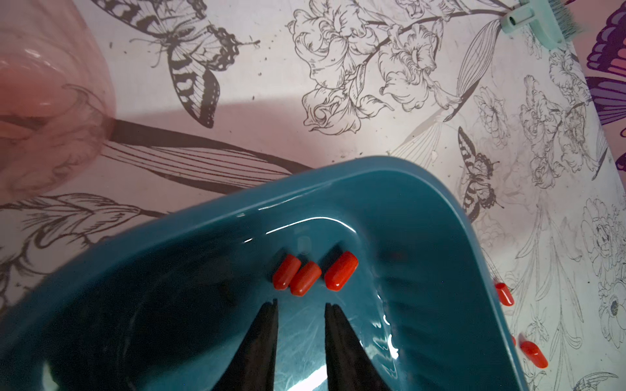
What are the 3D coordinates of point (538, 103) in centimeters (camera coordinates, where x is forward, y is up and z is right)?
(28.6, 10.9, 30.9)

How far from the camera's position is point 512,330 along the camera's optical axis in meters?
0.201

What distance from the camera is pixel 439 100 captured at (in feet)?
0.687

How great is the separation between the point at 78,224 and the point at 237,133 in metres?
0.084

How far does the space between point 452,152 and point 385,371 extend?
0.180 metres

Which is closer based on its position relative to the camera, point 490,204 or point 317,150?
point 317,150

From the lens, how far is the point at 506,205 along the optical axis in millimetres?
225

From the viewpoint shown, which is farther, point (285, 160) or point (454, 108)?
point (454, 108)

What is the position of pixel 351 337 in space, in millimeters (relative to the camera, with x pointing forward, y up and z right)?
(76, -47, 17)

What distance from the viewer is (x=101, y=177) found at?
0.343ft

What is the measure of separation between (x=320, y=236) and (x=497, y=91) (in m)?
0.278

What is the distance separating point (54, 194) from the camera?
0.320 feet

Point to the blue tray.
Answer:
[372, 170]

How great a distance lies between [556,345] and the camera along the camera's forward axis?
0.222m

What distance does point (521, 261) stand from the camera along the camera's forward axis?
0.726 feet

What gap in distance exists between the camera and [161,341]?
102 millimetres

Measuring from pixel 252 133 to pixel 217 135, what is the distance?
2.0cm

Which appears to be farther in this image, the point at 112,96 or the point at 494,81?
the point at 494,81
